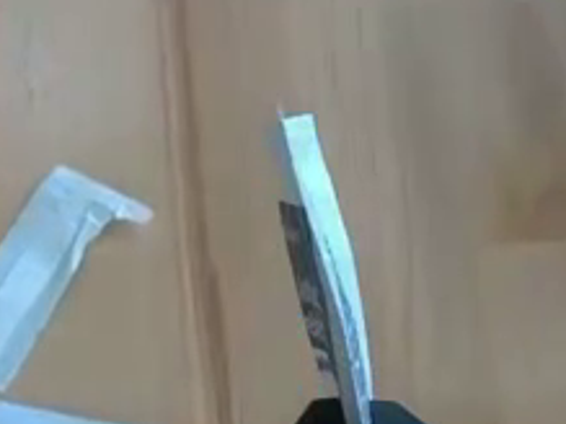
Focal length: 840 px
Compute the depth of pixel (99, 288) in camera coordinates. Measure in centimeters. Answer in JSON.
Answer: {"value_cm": 21.9}
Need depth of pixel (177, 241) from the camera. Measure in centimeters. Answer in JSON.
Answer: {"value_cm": 22.7}
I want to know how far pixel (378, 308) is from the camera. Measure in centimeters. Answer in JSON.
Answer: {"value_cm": 22.4}
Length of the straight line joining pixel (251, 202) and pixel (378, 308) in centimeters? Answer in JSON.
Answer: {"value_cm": 4.5}
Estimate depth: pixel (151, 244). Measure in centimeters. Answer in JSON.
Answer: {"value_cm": 22.6}
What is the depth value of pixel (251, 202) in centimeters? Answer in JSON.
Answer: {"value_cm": 23.4}
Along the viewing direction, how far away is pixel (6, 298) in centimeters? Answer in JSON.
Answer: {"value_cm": 21.6}
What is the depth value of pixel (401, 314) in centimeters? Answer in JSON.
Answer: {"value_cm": 22.4}
